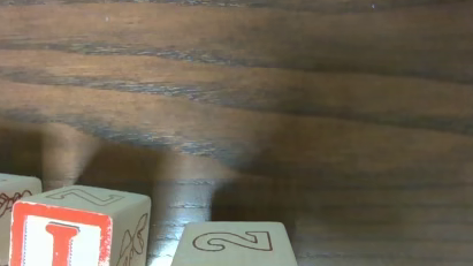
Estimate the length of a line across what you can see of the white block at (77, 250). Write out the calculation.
True span ≈ 4.0 cm
Edge pixels: (11, 245), (145, 257)
Span in pixels = sqrt((145 - 11)^2 + (257 - 245)^2) = 135 px
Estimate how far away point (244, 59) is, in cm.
11.9
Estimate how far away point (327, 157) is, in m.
0.12
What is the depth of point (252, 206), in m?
0.12
